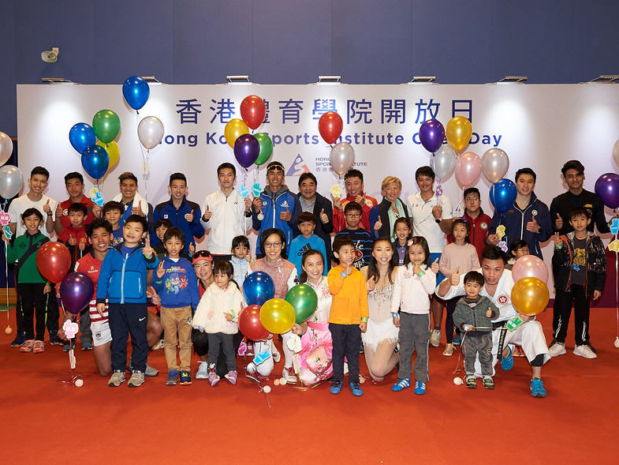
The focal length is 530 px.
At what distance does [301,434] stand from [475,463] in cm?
103

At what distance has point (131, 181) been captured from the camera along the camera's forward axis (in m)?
5.40

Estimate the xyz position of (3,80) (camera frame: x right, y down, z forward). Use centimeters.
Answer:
(-456, -226, 795)

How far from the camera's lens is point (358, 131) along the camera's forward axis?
284 inches

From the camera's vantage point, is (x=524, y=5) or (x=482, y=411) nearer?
(x=482, y=411)

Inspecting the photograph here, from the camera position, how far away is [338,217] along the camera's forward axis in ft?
17.6

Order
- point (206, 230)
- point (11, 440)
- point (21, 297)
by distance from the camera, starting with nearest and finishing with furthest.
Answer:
point (11, 440)
point (21, 297)
point (206, 230)

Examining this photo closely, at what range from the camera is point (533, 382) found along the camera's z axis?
3.96 metres

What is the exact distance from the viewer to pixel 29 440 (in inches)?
126

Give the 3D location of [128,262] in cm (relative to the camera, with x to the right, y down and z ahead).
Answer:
(-144, 24, 421)

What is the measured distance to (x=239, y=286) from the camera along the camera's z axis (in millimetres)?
4641

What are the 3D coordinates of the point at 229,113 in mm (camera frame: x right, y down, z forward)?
(-1086, -1624, 7229)

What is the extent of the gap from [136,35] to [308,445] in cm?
669

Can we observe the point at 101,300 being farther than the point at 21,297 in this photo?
No

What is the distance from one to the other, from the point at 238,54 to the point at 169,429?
5.87 m

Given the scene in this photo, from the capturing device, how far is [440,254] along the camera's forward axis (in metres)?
5.35

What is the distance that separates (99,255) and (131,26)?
4509 millimetres

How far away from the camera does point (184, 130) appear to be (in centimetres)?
725

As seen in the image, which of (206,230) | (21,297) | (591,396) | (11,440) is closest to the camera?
(11,440)

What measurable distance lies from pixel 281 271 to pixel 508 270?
1919 millimetres

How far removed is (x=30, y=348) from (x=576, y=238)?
17.6ft

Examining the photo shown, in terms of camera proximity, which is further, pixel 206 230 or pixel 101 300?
pixel 206 230

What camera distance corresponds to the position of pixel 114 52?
7.76m
